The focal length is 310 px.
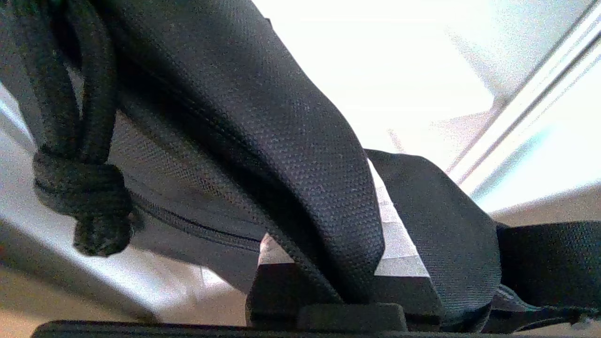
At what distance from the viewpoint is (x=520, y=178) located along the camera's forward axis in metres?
0.78

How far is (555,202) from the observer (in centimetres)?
97.7

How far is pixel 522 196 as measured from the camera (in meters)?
0.87

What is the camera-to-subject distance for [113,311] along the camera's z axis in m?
0.53

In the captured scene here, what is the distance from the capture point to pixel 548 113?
596mm

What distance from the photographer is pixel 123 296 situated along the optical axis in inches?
22.20

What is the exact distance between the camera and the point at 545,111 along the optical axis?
0.58m

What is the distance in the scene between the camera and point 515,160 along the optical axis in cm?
70.6

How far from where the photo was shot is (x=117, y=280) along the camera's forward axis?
0.53 meters

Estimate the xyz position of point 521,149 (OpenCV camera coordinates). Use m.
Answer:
(0.494, -0.052, 0.678)
